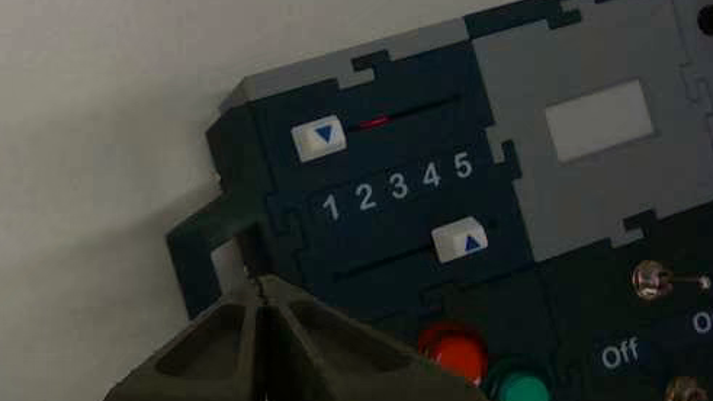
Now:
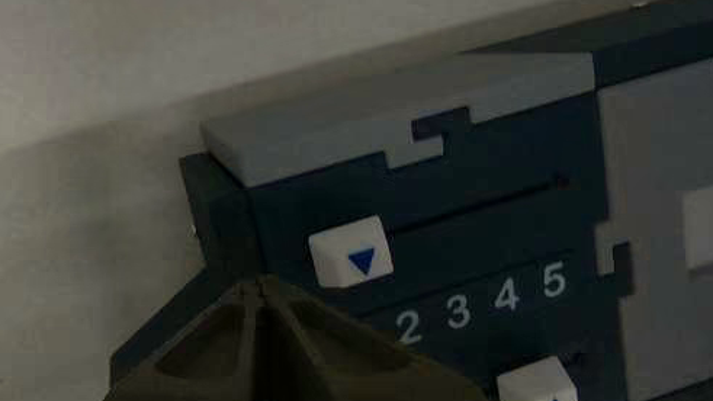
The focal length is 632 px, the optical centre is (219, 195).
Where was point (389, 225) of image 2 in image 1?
[344, 124]
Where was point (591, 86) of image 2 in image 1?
[466, 37]
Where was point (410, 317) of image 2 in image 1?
[365, 188]
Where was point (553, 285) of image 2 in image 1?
[463, 169]
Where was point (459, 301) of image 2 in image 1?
[398, 178]
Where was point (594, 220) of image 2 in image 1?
[484, 124]
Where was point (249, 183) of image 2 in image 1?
[252, 98]
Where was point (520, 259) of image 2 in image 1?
[436, 150]
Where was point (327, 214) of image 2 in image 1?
[303, 115]
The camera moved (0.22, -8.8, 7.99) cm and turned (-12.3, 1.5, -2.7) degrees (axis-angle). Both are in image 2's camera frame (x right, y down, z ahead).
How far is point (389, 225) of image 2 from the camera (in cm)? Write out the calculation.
Match in image 1: (344, 124)
Lens distortion: small
Without the rotation = (344, 124) rotated by (12.3, -1.5, 2.7) degrees = (339, -12)
Shift in y = -12 − 225 = -237 px
Pixels from centre = -12 − 195 = -207 px
Depth = (focal length × move down − pixels from centre × move ahead) / shift = (632 × (-8.8) − (-207) × 7.99) / (-237) = (-5561.6 − (-1653.93)) / (-237) = -3907.67 / (-237) = 16.5 cm
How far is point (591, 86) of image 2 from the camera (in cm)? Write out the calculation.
Match in image 1: (466, 37)
Lens distortion: small
Without the rotation = (466, 37) rotated by (12.3, -1.5, 2.7) degrees = (477, -102)
Shift in y = -102 − 86 = -188 px
Pixels from centre = -102 − 195 = -297 px
Depth = (focal length × move down − pixels from centre × move ahead) / shift = (632 × (-8.8) − (-297) × 7.99) / (-188) = (-5561.6 − (-2373.03)) / (-188) = -3188.57 / (-188) = 17.0 cm
